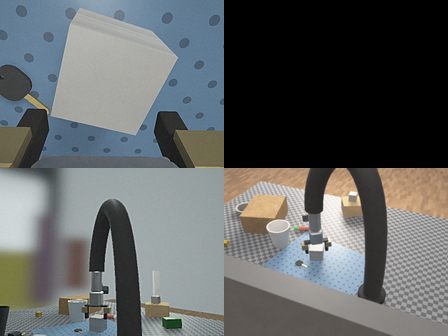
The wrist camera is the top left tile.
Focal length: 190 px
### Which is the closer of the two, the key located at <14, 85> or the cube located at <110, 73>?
The cube

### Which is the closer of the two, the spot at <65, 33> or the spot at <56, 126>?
The spot at <65, 33>

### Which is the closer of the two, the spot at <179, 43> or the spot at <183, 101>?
The spot at <179, 43>

